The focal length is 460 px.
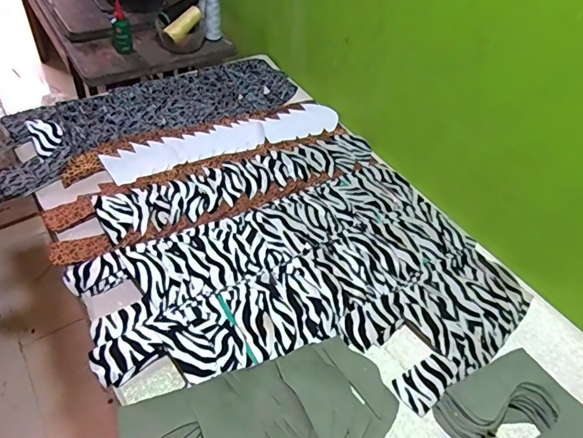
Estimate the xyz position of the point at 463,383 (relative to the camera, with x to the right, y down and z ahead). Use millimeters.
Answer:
(223, 214, 607)

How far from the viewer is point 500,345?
2.172ft

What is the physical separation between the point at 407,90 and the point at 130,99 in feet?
1.862

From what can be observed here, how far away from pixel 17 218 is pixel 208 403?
1.444 meters

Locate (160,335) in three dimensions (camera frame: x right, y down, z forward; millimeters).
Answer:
(-173, 154, 600)

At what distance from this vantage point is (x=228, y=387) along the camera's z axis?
0.560 metres

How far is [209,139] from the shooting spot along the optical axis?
908mm

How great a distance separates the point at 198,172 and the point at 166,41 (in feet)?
1.585

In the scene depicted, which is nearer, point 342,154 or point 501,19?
point 501,19

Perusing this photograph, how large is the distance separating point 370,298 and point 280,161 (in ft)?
1.085

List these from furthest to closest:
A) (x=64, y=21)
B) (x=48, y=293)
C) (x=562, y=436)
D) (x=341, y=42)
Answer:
(x=48, y=293), (x=64, y=21), (x=341, y=42), (x=562, y=436)

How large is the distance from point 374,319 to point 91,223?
18.76 inches

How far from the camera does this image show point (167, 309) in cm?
63.4

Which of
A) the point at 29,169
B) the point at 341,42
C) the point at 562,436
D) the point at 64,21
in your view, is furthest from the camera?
the point at 64,21

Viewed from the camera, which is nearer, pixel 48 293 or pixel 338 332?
pixel 338 332

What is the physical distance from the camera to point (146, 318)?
624 millimetres

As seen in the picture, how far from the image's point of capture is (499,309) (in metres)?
0.700

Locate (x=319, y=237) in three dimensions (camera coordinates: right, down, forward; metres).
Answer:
(0.046, 0.030, 0.754)

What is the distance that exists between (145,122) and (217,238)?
349mm

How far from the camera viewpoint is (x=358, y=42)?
87.9 cm

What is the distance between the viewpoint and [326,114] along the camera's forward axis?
0.989 meters

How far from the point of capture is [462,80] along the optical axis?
28.41 inches
